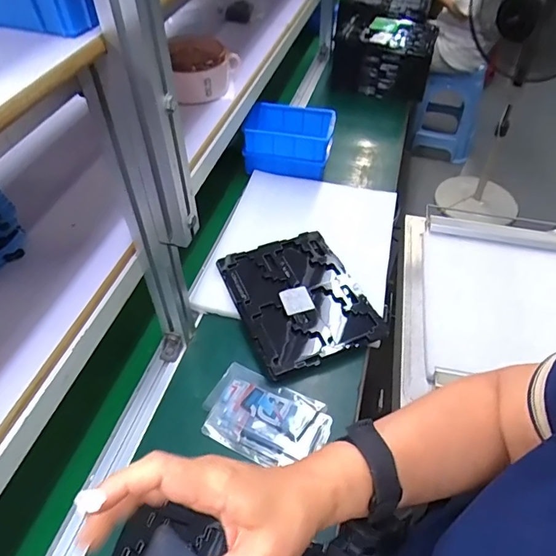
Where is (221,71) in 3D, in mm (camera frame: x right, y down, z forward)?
(-104, -383, 831)

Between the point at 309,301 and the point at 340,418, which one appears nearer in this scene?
the point at 340,418

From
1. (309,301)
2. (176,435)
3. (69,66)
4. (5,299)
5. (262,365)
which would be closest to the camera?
(69,66)

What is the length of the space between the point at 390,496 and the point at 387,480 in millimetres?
13

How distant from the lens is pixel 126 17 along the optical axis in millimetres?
369

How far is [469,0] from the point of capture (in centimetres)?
172.3

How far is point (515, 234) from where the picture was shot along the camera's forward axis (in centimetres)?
94.6

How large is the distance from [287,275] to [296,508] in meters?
0.58

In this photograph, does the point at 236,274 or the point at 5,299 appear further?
the point at 236,274

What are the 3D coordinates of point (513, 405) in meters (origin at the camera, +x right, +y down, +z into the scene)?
(0.191, 0.103, 0.364)

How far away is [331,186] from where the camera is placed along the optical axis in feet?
3.47

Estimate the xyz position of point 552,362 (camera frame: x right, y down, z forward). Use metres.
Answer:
(0.200, 0.062, 0.327)

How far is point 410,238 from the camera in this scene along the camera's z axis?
101.6 centimetres

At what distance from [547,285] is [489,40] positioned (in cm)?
125.9

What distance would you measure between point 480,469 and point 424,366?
0.44 m

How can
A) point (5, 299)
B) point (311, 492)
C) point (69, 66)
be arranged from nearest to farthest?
point (311, 492)
point (69, 66)
point (5, 299)

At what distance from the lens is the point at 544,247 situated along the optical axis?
93.1 cm

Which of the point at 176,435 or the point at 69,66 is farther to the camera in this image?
the point at 176,435

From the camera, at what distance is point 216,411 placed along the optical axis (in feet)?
2.22

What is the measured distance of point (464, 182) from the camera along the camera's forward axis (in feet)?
7.46

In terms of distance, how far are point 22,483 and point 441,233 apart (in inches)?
35.09

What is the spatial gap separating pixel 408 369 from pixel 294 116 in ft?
2.11

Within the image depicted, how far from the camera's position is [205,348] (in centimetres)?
75.9
